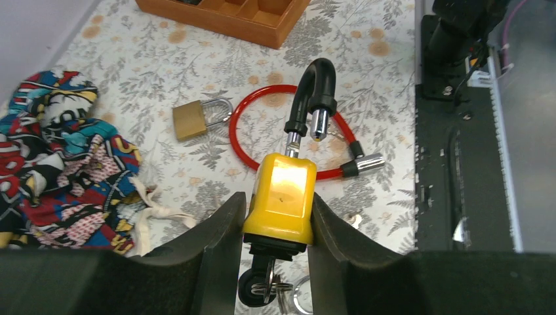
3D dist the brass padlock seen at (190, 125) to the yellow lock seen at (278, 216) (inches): 15.4
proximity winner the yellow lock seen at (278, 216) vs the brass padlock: yellow lock
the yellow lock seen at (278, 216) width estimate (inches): 0.9
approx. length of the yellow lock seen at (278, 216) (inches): 1.3
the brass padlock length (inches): 3.9
